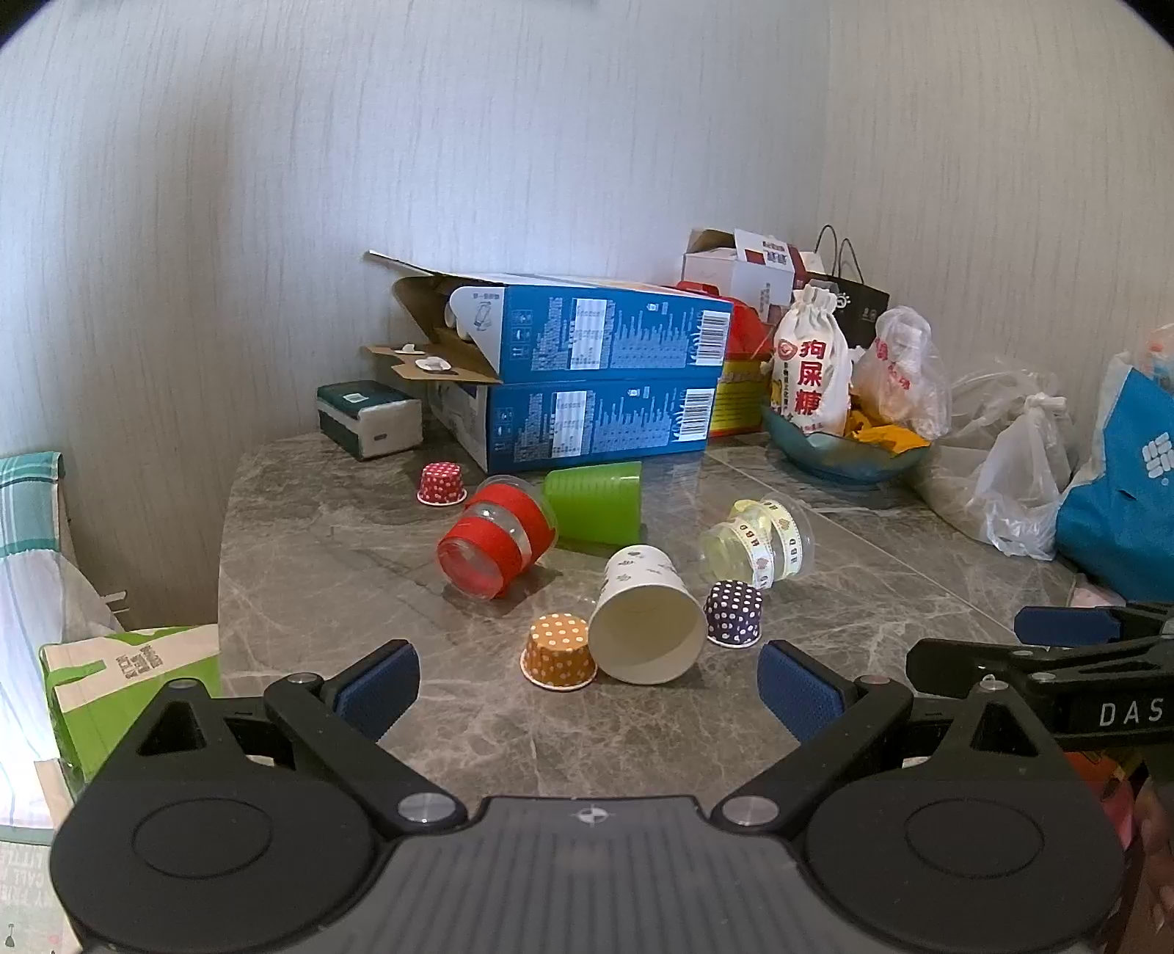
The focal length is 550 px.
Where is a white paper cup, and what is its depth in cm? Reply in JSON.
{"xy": [646, 630], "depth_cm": 31.4}
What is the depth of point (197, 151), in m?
0.428
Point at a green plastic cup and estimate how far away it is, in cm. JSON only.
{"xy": [593, 501], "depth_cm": 44.4}
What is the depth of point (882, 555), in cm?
49.8
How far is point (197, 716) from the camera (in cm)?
7.0
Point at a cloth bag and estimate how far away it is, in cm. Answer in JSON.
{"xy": [813, 362], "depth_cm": 60.4}
